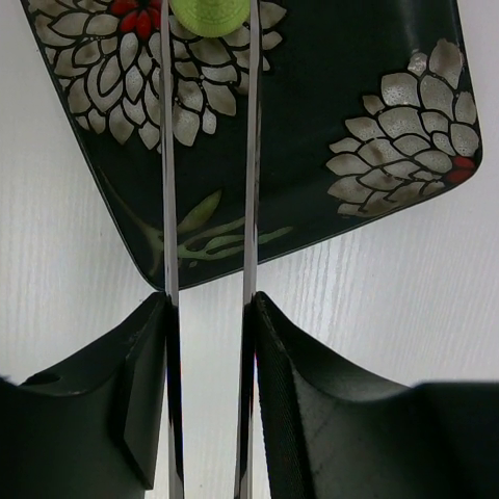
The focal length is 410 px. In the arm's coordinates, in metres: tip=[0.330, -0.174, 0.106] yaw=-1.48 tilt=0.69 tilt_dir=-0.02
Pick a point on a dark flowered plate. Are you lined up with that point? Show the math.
Dark flowered plate: pixel (336, 94)
Where the gripper would land, going straight down: (198, 264)
Error right in the picture ≈ 0.075 m
Error up in the picture ≈ 0.088 m
Picture right, in the arm's axes = (cos(yaw), sin(yaw)) = (cos(-1.48), sin(-1.48)) = (0.091, -0.996)
Picture up, in the arm's axes = (-sin(yaw), cos(yaw)) = (0.996, 0.091)
Move = error right × picture right + error up × picture up = 0.075 × (0.091, -0.996) + 0.088 × (0.996, 0.091) = (0.094, -0.067) m
New position = tip + move = (0.330, -0.174) + (0.094, -0.067) = (0.424, -0.241) m
Length of the move = √(0.094² + (-0.067)²) = 0.115 m
Lined up (within 0.02 m)? 0.115 ≥ 0.02, so no
